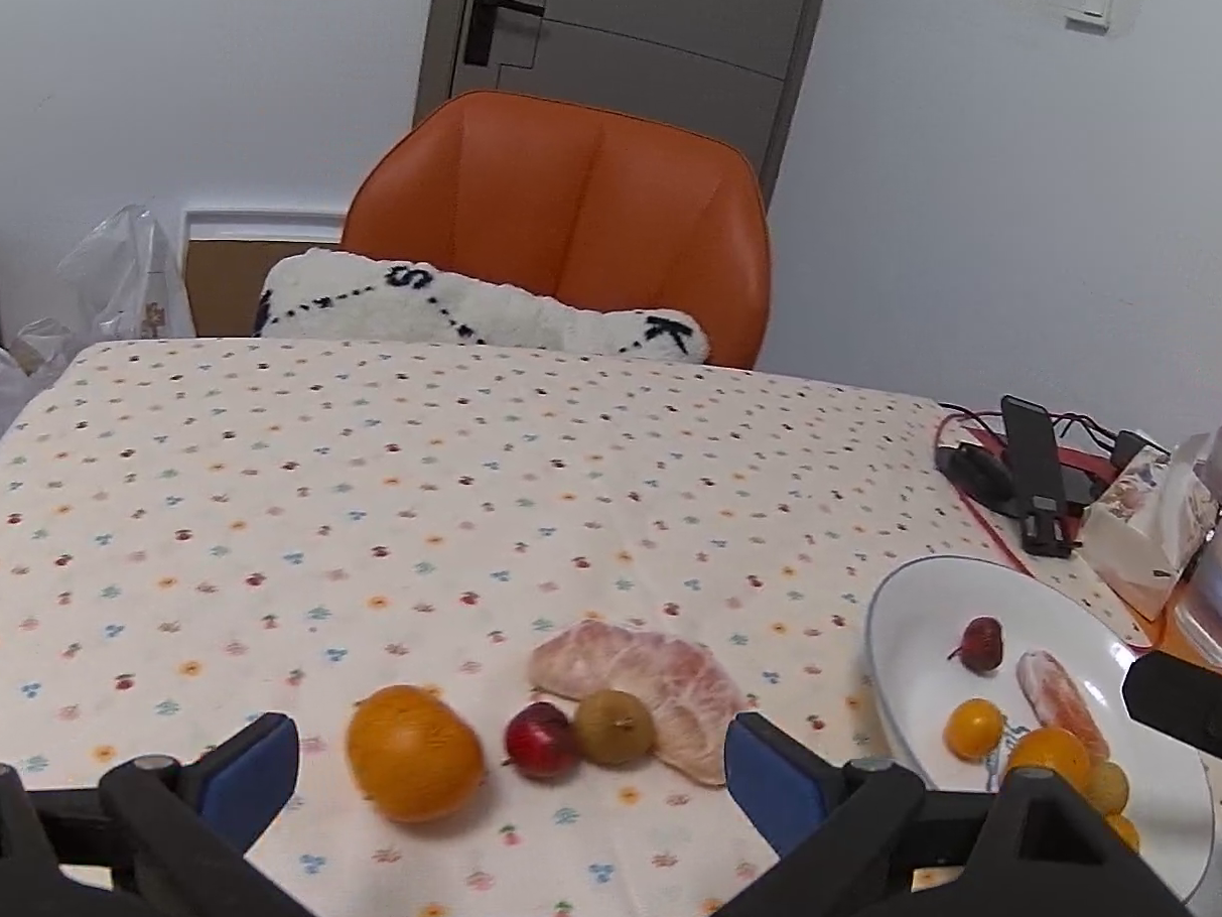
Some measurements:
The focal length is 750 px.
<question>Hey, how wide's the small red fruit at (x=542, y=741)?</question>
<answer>23 mm.</answer>
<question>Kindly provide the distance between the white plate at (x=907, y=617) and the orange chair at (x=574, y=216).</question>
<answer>654 mm.</answer>
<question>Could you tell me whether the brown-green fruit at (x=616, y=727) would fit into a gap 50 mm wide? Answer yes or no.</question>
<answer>Yes.</answer>
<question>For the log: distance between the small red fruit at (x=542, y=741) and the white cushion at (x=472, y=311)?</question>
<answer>594 mm.</answer>
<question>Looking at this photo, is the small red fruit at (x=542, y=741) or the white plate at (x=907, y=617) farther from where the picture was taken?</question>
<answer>The white plate.</answer>
